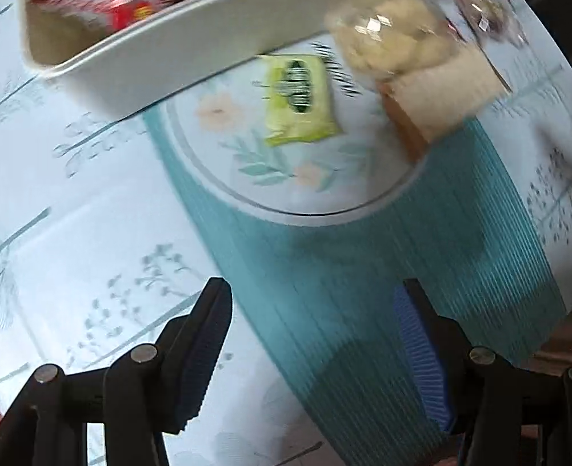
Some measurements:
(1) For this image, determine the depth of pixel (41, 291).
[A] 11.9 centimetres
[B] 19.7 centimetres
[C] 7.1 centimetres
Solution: B
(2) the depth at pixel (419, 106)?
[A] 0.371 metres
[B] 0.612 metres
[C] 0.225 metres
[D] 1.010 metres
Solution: C
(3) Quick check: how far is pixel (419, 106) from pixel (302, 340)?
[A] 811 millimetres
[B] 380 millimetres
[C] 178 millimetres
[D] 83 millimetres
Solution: C
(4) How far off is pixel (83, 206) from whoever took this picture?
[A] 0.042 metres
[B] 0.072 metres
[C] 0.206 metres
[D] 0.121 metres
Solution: C
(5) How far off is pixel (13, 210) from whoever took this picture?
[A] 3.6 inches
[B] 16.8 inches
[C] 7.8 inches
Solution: C
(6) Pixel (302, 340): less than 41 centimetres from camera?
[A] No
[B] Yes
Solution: B
